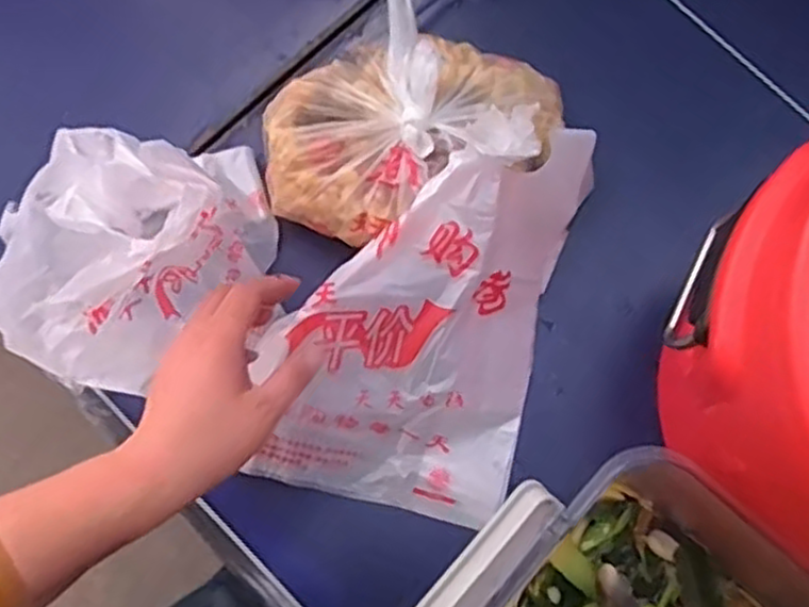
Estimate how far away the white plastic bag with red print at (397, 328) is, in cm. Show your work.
Edges: (564, 128), (452, 524)
True size ≈ 30.9 cm
Size in pixels = √((564 - 452)² + (524 - 128)²) = 412 px
Focal length ≈ 770 px
Distance from the camera = focal length · true size / size in pixels = 770 · 30.9 / 412 = 57.8 cm
